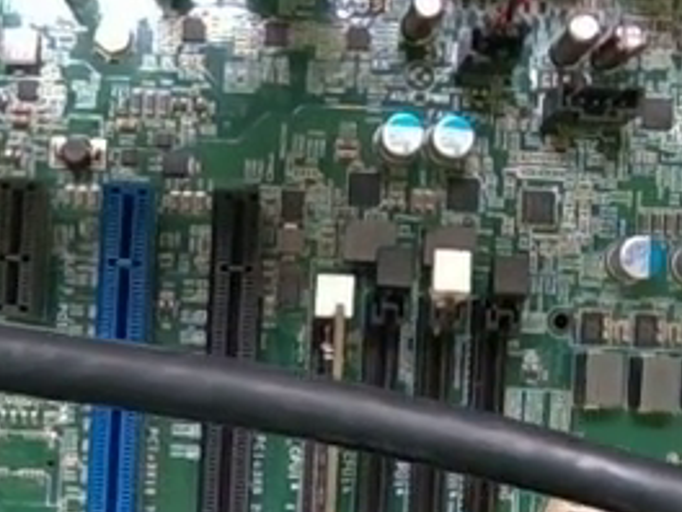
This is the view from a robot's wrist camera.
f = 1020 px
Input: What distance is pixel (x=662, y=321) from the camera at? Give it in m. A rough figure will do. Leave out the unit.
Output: 0.20
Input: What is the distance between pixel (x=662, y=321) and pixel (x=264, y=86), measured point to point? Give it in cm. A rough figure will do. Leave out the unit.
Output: 9
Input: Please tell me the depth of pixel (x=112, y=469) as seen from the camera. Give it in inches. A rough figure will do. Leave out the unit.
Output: 7
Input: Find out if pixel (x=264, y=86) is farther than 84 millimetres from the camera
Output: yes
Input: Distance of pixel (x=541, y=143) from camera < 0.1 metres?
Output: no
